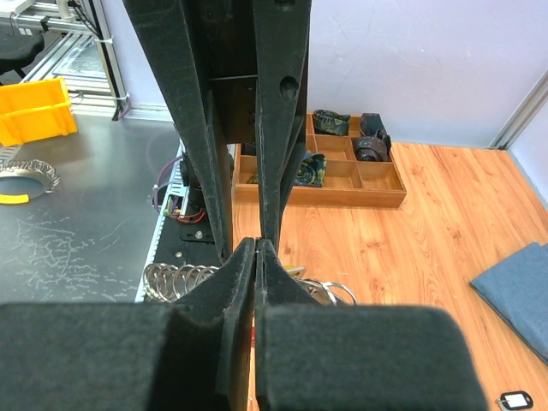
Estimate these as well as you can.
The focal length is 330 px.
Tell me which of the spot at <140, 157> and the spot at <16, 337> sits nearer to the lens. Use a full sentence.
Looking at the spot at <140, 157> and the spot at <16, 337>, the camera sits closer to the spot at <16, 337>.
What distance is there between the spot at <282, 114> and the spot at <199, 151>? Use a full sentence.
Taking depth into account, the spot at <282, 114> and the spot at <199, 151> are 3.9 cm apart.
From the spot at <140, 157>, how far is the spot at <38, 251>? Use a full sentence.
As the crow flies, the spot at <140, 157> to the spot at <38, 251> is 27.5 cm.
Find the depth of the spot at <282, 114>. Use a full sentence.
Measured from the camera, the spot at <282, 114> is 14.1 cm away.
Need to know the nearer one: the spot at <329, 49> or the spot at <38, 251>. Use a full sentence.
In this photo, of the spot at <329, 49> and the spot at <38, 251>, the one closer to the camera is the spot at <38, 251>.
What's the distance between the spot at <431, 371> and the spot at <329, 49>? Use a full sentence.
Measured point to point, the spot at <431, 371> and the spot at <329, 49> are 80.6 cm apart.
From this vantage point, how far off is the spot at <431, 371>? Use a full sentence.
The scene depth at the spot at <431, 371> is 3.0 cm.
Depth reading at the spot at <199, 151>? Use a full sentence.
The distance from the camera to the spot at <199, 151> is 14.6 cm.
